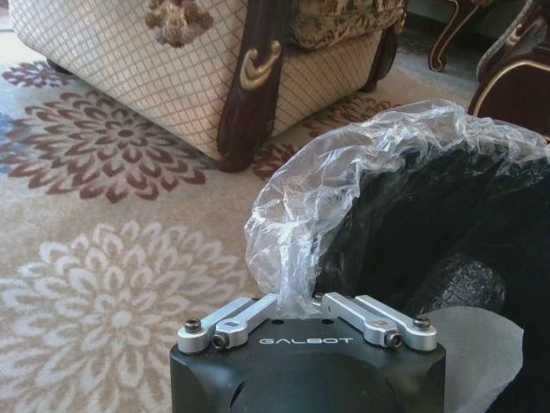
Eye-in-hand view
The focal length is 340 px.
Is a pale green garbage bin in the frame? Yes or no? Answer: No
i need the depth for the carved dark wooden leg at pixel <249, 84>
In centimetres, please. Answer: 72.2 cm
